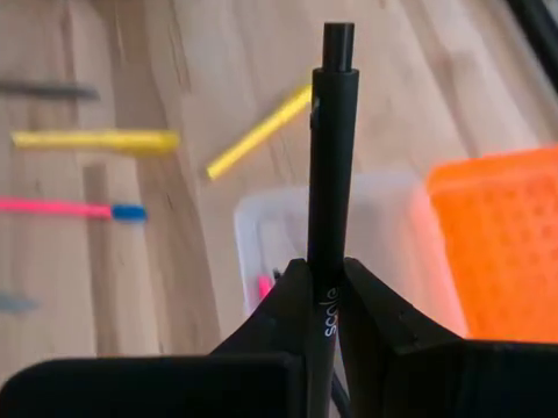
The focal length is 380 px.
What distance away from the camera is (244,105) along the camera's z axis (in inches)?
12.69

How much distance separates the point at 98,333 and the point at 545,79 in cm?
42.0

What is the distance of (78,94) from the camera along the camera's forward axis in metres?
0.33

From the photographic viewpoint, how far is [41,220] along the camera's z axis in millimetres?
293

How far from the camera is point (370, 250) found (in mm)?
277

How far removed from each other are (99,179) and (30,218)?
5.9cm

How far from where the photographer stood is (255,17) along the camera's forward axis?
13.88 inches

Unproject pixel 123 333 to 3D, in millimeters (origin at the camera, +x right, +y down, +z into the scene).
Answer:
(-109, 88, 265)

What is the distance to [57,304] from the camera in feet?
0.89

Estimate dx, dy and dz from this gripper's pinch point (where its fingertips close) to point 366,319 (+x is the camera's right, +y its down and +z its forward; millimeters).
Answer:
(4, 2, -40)

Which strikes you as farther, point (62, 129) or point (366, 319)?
point (62, 129)

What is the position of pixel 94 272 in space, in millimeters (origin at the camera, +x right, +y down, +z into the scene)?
(-137, 47, 279)

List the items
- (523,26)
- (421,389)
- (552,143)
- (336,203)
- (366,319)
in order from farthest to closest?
1. (523,26)
2. (552,143)
3. (336,203)
4. (366,319)
5. (421,389)

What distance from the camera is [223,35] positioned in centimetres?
34.7

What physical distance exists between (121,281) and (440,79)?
0.31 metres

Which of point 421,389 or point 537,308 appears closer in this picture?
point 421,389

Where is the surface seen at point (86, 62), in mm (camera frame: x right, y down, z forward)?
(-174, -133, 339)

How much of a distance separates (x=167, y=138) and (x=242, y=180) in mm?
71

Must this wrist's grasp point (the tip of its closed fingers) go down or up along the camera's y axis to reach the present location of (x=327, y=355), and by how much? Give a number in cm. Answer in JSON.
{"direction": "down", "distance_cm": 2.0}

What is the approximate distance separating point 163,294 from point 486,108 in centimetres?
30.4

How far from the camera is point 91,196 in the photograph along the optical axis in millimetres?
297

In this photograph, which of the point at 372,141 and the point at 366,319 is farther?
the point at 372,141

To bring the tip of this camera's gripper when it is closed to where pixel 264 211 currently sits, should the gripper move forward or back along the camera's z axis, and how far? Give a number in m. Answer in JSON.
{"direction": "forward", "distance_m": 0.181}

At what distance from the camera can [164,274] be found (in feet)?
0.91

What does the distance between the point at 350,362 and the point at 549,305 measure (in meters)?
0.25

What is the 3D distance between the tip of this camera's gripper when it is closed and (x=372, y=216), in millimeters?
186

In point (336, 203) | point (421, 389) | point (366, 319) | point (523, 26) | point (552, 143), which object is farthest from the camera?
point (523, 26)
